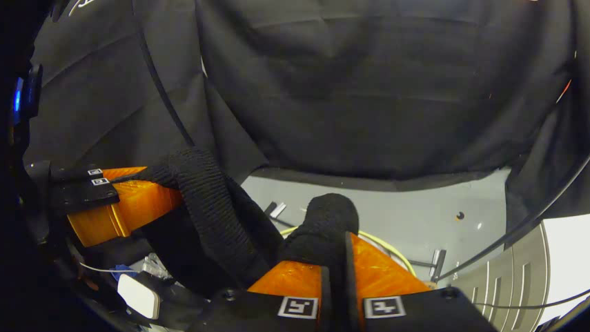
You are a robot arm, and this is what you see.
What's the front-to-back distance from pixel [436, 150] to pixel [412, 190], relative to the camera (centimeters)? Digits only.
17.5
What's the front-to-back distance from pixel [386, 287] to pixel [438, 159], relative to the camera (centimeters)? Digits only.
79.5
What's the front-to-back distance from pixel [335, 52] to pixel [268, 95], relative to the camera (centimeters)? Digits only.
20.1
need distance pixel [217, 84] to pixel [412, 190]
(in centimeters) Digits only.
109.7
